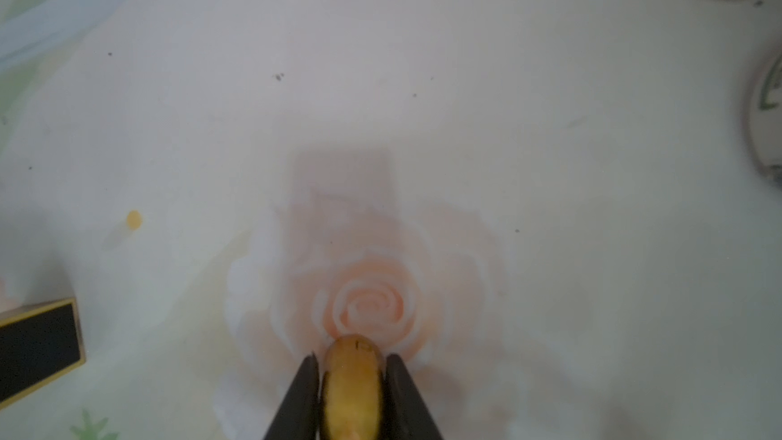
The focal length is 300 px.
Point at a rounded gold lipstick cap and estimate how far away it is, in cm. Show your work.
Position in the image: (353, 385)
Edge pixels: (321, 393), (383, 394)
Span in the image = √((383 - 321)² + (394 - 393)²) = 62 px
Physical span ≈ 1.6 cm
Depth = focal length × physical span / span in the image = 300 × 1.6 / 62 = 7.7 cm
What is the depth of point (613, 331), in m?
0.095
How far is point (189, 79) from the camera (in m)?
0.107
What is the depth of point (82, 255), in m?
0.110
